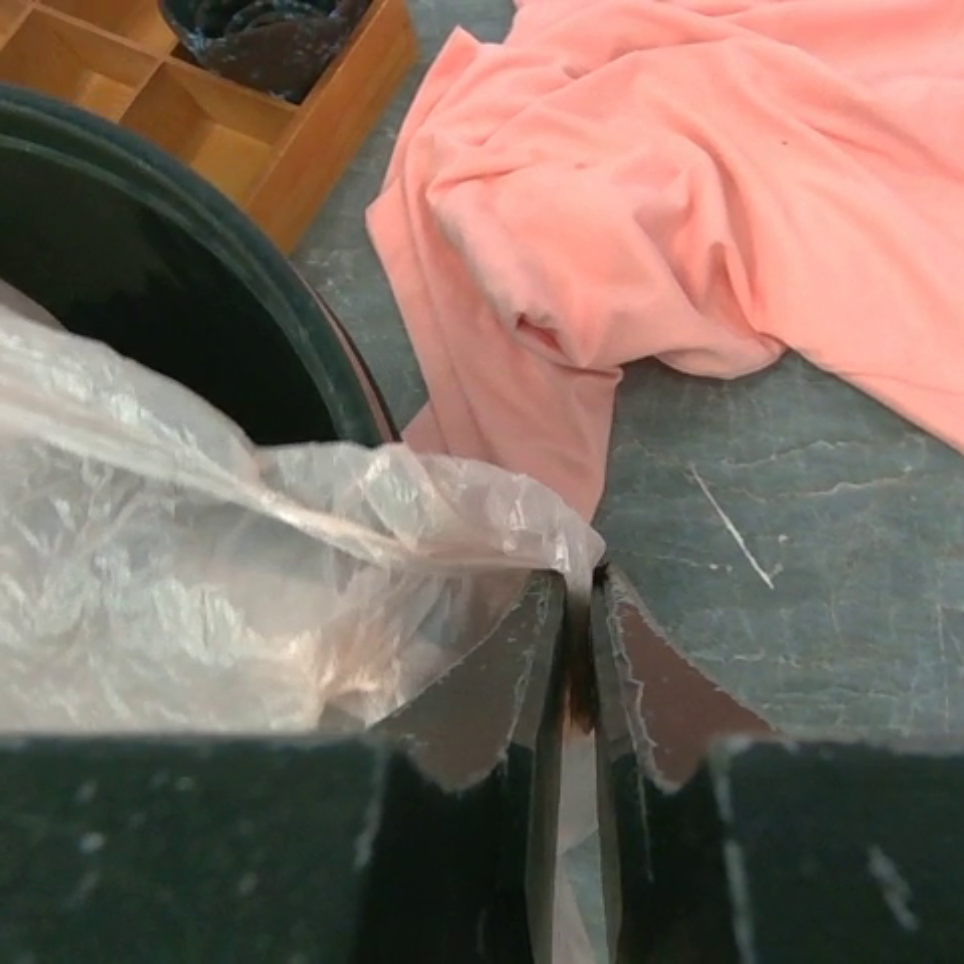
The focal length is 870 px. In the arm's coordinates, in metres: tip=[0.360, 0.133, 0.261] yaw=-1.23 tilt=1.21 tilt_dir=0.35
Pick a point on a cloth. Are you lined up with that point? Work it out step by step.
Cloth: at (711, 181)
Spot straight below the gripper: (576, 582)
Gap right in the picture ~ 0.055 m
Gap up in the picture ~ 0.238 m
Picture right, in the arm's axes = (cos(yaw), sin(yaw)) = (cos(-1.23), sin(-1.23)) = (0.334, -0.942)
Picture up, in the arm's axes = (-sin(yaw), cos(yaw)) = (0.942, 0.334)
Move = gap right * picture right + gap up * picture up = 0.055 * (0.334, -0.942) + 0.238 * (0.942, 0.334) = (0.243, 0.028) m
Target = tip + move = (0.360, 0.133) + (0.243, 0.028) = (0.603, 0.161) m
Distance to move = sqrt(0.243**2 + 0.028**2) = 0.245 m
Lined up (within 0.02 m)? 0.245 >= 0.02, so no
